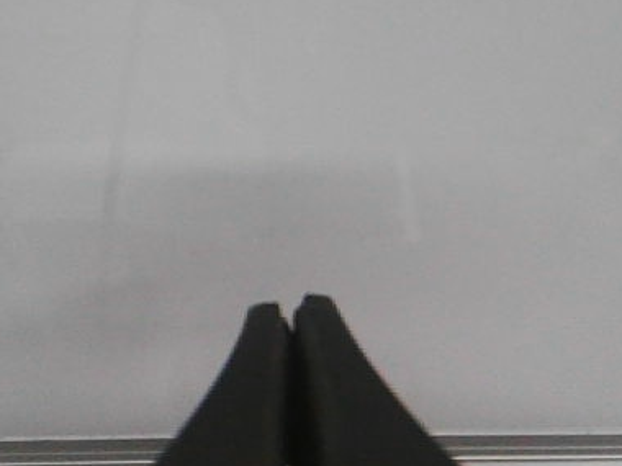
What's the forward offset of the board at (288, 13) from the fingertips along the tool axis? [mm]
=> 121
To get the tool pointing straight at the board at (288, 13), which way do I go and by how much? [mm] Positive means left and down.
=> [0, -27]
